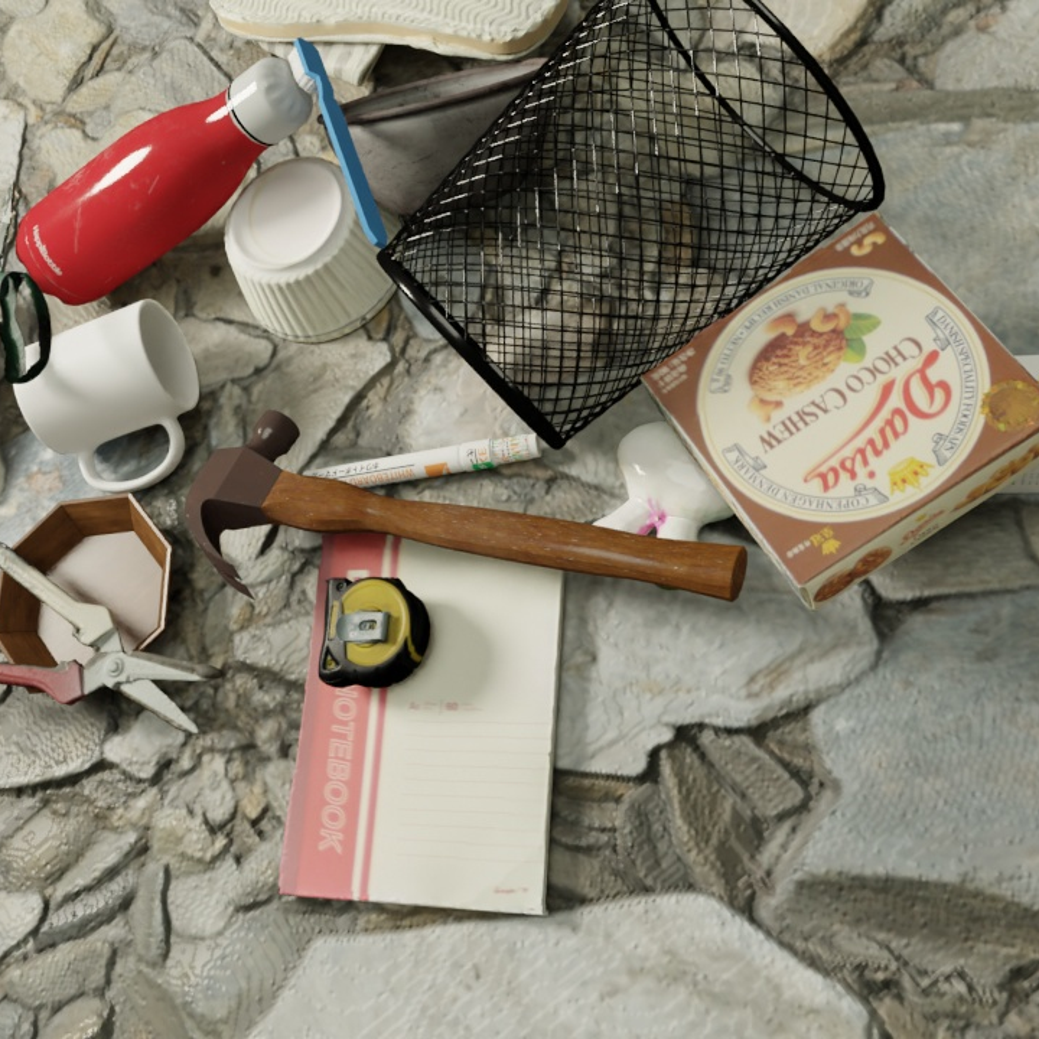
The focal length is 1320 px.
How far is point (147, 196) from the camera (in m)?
0.79
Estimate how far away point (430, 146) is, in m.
0.76
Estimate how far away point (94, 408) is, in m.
0.81
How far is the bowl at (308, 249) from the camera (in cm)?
83.3
